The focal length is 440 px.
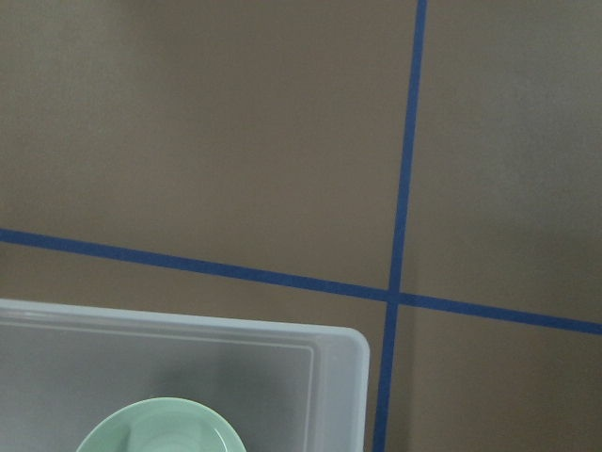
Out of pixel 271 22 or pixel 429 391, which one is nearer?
pixel 429 391

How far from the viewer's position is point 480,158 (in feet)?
1.355

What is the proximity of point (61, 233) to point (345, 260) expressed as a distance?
0.231m

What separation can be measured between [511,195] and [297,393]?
26.4 centimetres

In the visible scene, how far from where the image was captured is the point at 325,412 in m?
0.336

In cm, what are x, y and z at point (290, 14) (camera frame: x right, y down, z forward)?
(-1.1, -20.3, 41.5)

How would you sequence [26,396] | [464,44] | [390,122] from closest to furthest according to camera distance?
[26,396], [390,122], [464,44]

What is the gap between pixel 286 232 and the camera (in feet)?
1.222

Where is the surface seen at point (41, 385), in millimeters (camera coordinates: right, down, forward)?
(-192, 116, 322)

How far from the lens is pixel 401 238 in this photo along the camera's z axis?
1.267ft

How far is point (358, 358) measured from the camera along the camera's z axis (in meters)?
0.264

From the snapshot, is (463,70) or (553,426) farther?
(463,70)

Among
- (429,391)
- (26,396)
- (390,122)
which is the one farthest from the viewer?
(390,122)

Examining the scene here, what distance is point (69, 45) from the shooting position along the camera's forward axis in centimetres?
37.8

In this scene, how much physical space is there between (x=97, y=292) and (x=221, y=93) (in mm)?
197

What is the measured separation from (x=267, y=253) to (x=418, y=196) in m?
0.146

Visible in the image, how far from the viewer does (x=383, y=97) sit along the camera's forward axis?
1.350 feet

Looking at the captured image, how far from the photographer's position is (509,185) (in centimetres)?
41.2

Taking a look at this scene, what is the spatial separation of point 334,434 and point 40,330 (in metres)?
0.233

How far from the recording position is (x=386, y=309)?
37.2cm

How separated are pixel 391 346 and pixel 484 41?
31.6 cm

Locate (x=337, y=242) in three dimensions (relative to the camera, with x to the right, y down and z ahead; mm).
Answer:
(31, 12, 377)

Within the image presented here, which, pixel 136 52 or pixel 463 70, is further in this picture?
pixel 463 70
